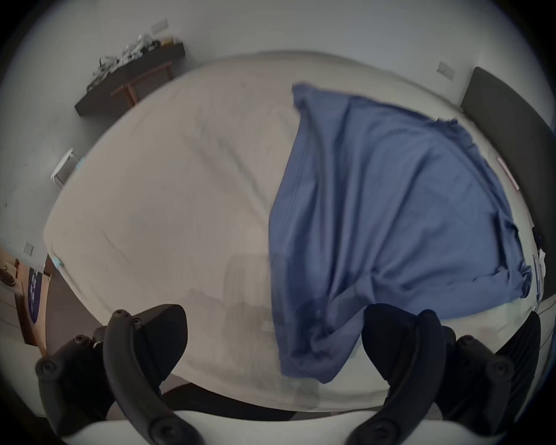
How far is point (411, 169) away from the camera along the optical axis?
201 millimetres

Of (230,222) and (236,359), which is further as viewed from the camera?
(230,222)

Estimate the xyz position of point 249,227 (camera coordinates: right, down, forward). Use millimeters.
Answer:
(-27, 4, 164)

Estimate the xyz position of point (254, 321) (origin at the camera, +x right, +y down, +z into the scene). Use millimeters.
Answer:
(-19, 80, 124)

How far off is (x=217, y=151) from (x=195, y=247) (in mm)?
142

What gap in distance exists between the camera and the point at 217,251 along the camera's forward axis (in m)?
0.152

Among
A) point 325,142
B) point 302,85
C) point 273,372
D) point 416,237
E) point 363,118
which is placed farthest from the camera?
point 302,85

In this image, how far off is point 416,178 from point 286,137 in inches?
8.19

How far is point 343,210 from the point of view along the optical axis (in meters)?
0.174

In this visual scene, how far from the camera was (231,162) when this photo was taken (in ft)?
0.684

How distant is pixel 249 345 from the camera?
0.377ft

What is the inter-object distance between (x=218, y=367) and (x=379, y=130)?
0.402 metres

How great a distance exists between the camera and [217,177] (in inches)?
7.74

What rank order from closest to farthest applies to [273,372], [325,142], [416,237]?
[273,372] < [416,237] < [325,142]

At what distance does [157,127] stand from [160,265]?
337mm

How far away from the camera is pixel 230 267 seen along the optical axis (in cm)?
14.5

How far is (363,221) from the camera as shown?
6.79 inches

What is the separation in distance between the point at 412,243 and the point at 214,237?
210 mm

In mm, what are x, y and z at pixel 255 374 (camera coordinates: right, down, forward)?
(-17, 122, 102)

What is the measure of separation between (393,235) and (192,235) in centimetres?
21.3

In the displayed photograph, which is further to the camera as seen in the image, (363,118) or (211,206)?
(363,118)

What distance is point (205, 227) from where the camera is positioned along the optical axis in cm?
16.4
